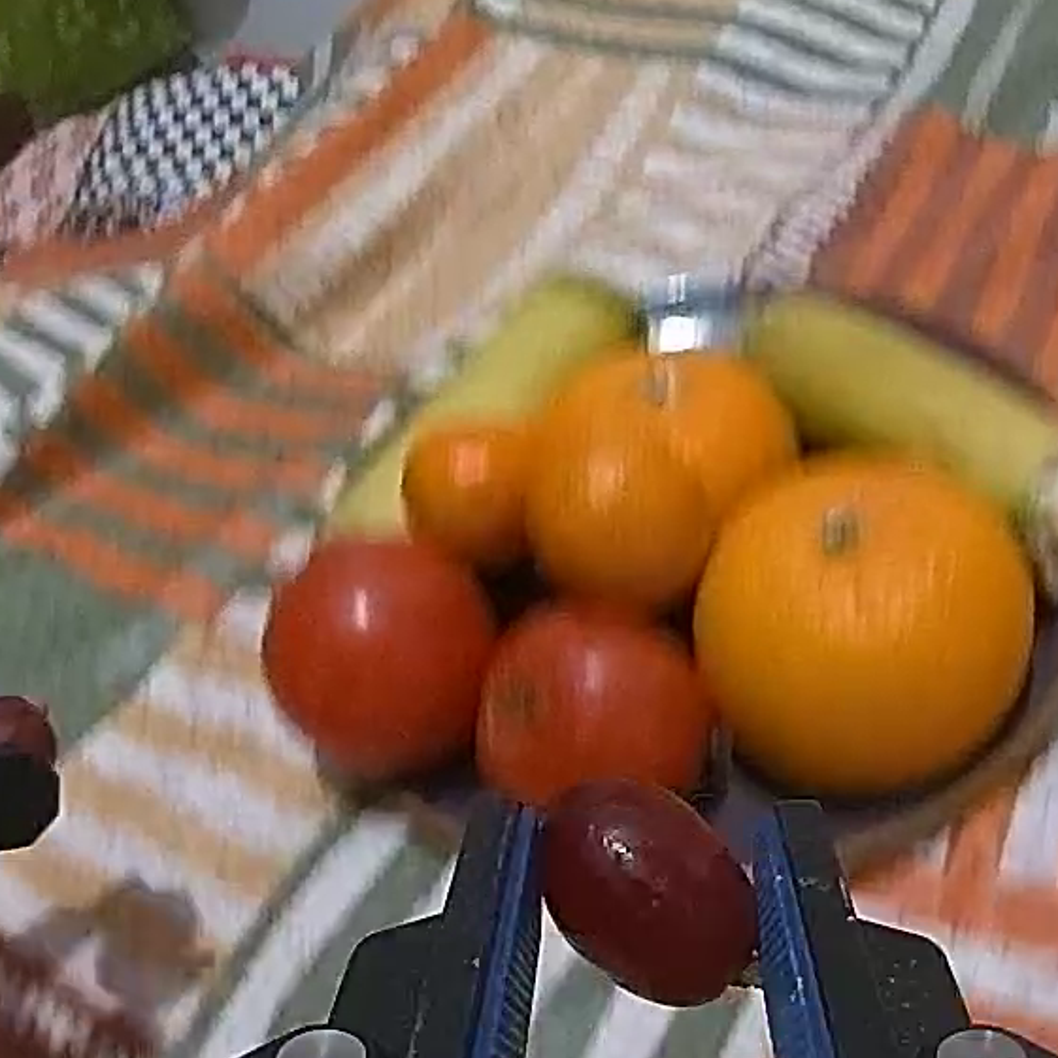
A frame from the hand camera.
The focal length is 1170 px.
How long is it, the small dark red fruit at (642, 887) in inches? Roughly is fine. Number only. 1
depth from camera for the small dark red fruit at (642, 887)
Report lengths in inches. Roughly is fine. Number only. 5
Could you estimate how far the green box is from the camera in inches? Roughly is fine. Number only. 51
